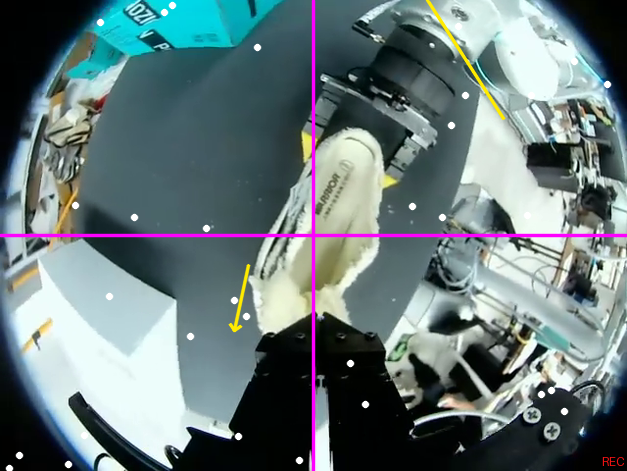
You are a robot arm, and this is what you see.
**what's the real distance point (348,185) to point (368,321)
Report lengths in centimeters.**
~21.5 centimeters.

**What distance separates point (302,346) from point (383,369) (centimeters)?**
~3.5 centimeters.

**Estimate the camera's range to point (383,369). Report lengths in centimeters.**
~7.0 centimeters.

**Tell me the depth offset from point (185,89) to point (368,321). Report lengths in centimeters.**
~12.8 centimeters.

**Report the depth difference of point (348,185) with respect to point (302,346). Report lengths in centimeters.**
~14.8 centimeters.

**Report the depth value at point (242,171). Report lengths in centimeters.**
~23.1 centimeters.

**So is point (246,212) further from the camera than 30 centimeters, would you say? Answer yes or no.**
No.

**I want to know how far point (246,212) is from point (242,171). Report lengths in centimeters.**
~5.1 centimeters.

